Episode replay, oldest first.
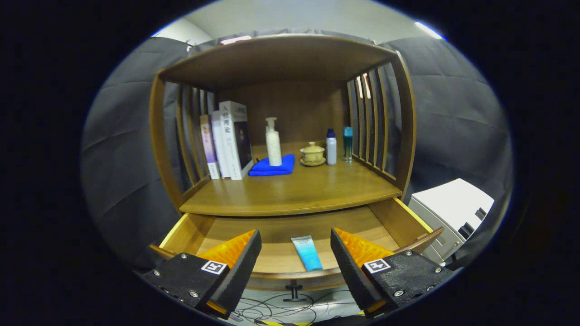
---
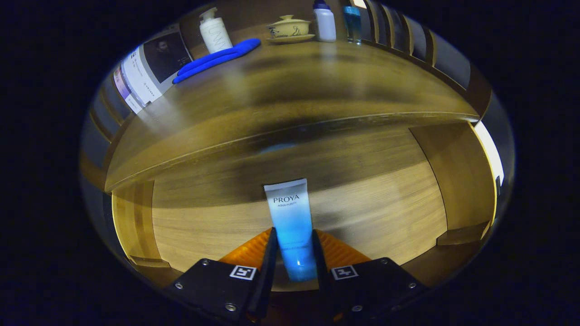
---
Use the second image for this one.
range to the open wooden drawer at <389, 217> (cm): 13.7
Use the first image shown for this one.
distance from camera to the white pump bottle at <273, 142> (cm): 46.9
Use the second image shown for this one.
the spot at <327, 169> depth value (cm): 17.2
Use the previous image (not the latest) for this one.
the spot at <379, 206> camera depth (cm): 33.7
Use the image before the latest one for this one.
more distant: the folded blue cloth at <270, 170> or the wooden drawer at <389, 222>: folded blue cloth
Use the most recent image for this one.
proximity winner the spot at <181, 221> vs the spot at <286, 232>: spot at <286, 232>
